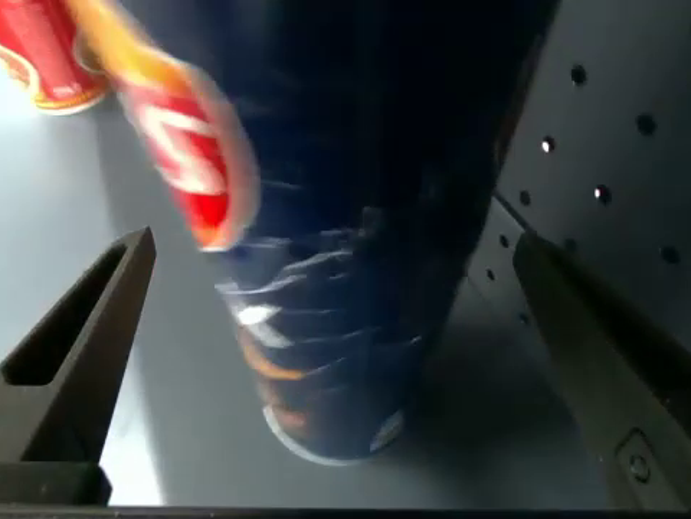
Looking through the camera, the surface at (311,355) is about 11 centimeters away.
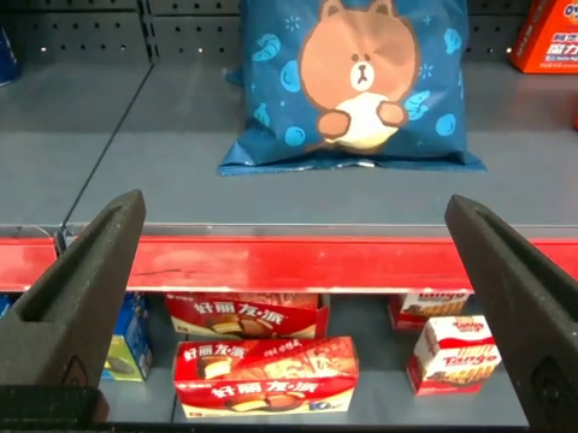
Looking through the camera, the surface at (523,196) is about 32 centimeters away.
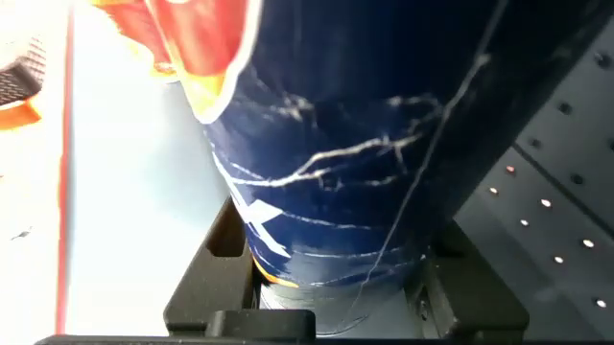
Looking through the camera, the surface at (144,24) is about 27 centimeters away.
